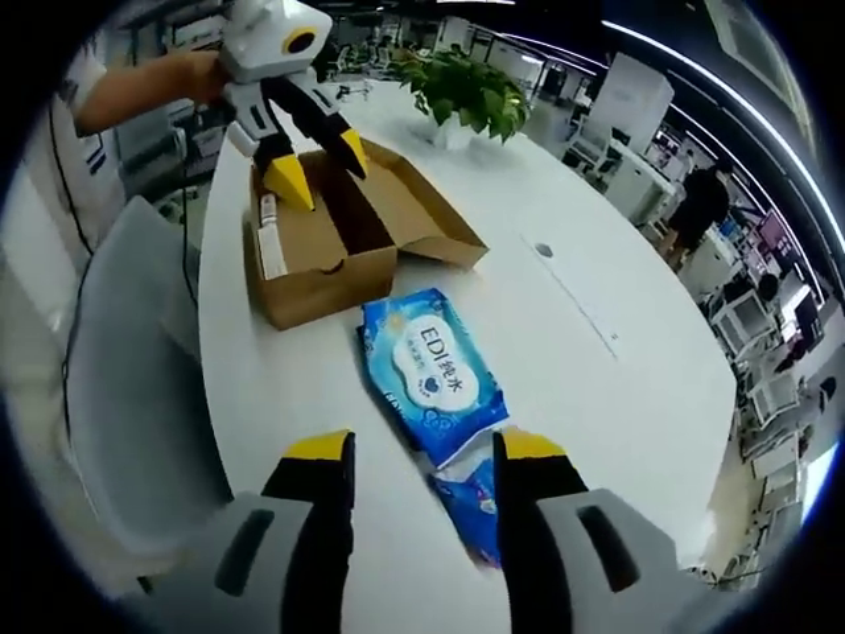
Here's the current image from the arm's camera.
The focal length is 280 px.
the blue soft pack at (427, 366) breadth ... 11.0 centimeters
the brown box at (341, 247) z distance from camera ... 40.5 centimeters
